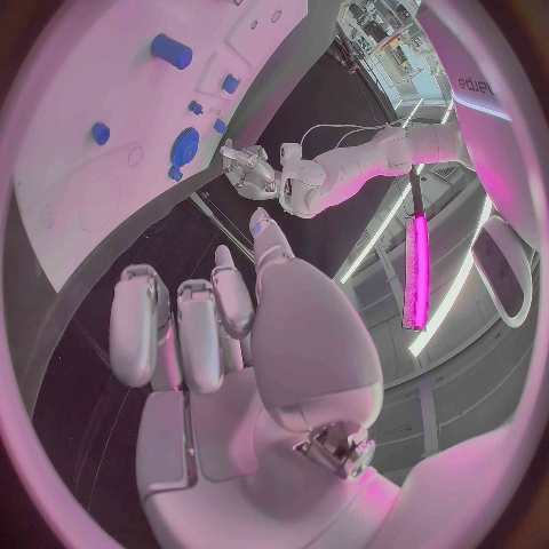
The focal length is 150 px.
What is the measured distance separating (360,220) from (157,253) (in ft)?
5.10

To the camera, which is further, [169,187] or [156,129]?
[169,187]

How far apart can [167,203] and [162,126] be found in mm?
186

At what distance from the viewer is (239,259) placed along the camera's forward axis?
3.105 feet

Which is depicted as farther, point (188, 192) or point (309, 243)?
point (309, 243)

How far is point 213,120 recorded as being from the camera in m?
0.24

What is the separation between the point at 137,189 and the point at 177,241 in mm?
615

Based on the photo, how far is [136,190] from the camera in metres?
0.17

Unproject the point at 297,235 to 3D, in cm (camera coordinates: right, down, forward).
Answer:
(24.1, -26.4, 126.9)

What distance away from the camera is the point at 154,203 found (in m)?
0.25

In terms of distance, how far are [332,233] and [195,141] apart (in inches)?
50.44

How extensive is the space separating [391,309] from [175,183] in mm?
3170

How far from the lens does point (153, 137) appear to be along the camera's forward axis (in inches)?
5.44

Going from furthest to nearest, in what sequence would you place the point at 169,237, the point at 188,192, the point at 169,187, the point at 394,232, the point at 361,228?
the point at 394,232, the point at 361,228, the point at 169,237, the point at 188,192, the point at 169,187

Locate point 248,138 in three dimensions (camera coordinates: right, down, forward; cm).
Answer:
(-8.5, -44.9, 54.5)

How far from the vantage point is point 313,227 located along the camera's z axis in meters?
1.25

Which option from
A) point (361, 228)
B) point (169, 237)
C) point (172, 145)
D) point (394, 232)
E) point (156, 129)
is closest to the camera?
point (156, 129)

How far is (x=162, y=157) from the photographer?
18.3 centimetres

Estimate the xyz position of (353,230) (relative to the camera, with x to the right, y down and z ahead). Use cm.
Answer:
(78.9, -32.6, 129.1)

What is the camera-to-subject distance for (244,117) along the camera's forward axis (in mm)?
351

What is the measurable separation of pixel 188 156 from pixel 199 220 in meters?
0.68

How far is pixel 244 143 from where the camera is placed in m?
0.53
